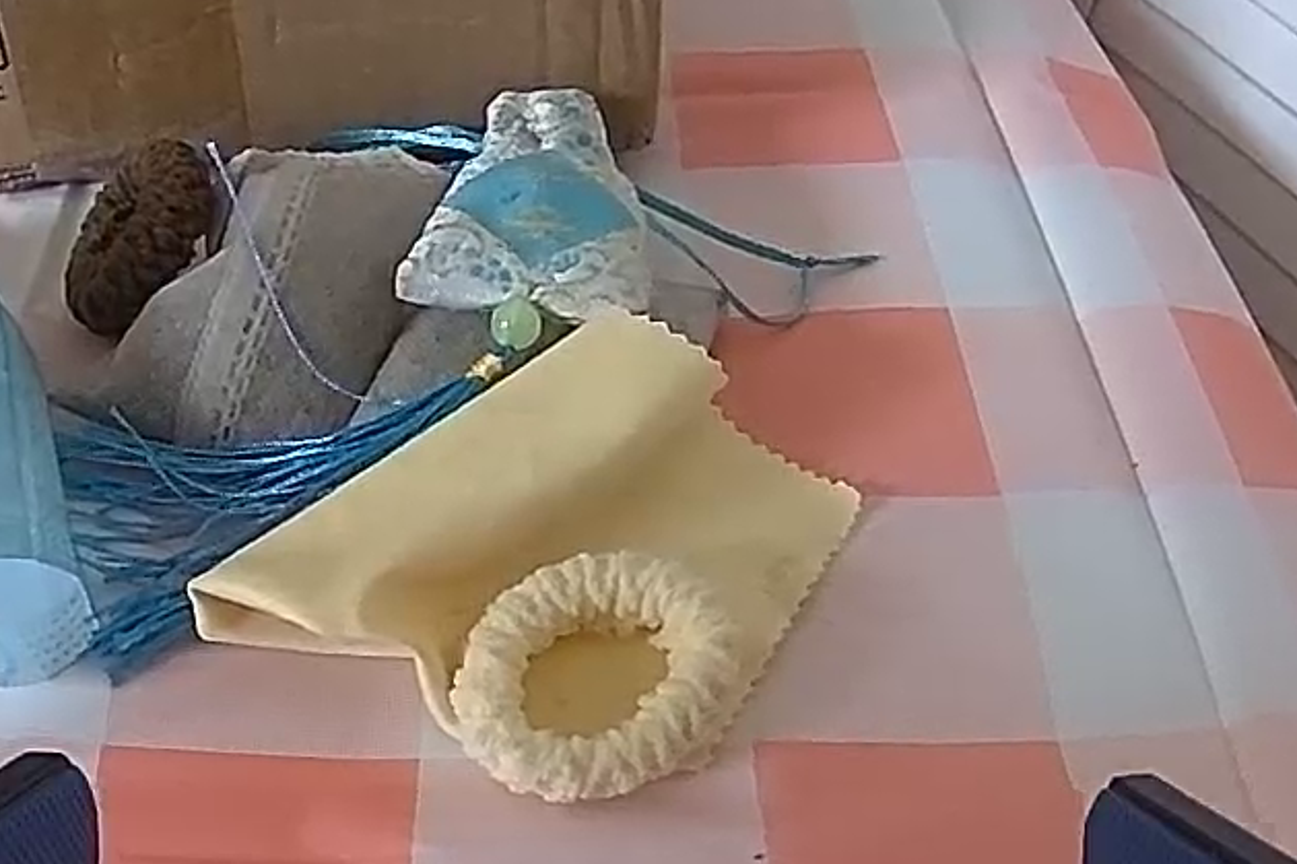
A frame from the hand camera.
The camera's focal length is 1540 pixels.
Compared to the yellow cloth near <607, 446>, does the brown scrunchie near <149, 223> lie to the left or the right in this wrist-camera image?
left

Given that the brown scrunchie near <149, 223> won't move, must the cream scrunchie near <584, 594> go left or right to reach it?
left

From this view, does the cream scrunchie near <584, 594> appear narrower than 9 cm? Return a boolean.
True

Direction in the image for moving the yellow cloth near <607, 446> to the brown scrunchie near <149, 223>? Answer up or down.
up

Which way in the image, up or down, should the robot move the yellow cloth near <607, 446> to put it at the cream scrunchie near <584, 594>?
down

